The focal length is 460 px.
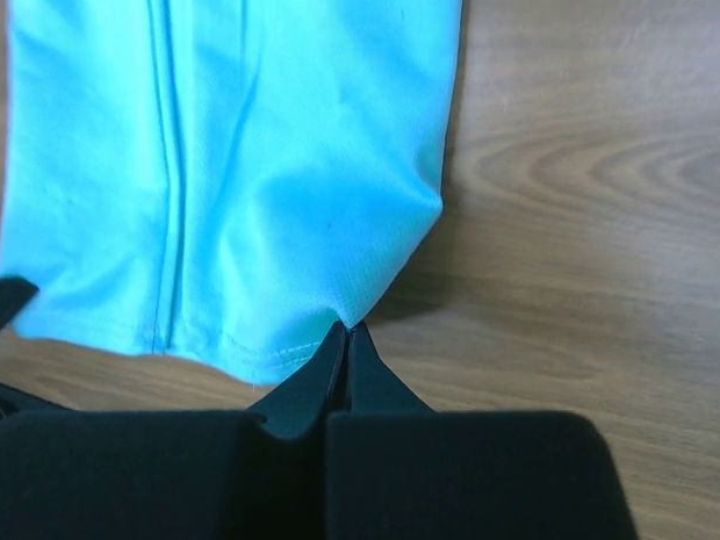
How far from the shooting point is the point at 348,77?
6.79 inches

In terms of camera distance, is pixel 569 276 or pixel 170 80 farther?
pixel 170 80

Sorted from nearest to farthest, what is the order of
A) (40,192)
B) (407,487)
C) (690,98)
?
(407,487)
(690,98)
(40,192)

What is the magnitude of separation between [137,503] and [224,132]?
19.4 cm

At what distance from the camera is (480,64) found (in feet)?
0.525

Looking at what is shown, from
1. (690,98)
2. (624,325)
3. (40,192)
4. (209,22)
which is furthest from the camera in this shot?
(40,192)

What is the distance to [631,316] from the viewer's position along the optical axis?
161 millimetres

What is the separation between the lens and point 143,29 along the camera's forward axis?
0.678ft

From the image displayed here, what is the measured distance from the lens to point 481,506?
2.9 cm

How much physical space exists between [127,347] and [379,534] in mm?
246

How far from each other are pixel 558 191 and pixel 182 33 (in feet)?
0.559

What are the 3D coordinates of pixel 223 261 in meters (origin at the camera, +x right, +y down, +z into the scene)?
(-0.060, -0.004, 0.202)

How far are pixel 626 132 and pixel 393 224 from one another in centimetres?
8.3

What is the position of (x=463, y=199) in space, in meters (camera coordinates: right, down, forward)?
(0.040, -0.027, 0.175)

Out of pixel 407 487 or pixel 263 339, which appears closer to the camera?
pixel 407 487

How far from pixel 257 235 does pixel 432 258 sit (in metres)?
0.071

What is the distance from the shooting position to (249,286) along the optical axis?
0.178 metres

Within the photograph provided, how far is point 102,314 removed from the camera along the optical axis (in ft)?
0.782

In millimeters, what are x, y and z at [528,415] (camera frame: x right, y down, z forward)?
(13, 11, 34)

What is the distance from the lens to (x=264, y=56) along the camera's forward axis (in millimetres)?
189

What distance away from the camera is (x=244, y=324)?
0.179 metres

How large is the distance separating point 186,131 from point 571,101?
0.161m

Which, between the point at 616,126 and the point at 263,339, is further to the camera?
the point at 263,339
